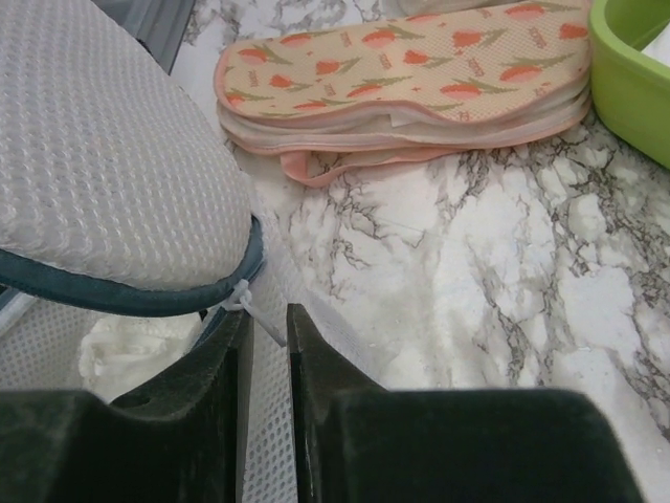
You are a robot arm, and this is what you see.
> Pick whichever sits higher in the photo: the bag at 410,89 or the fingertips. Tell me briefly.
The bag at 410,89 is higher in the photo.
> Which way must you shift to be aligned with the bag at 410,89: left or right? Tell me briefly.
The bag at 410,89 lies to the gripper's right.
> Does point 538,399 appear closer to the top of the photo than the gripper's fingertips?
No.
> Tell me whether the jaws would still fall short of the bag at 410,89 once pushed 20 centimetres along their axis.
Yes
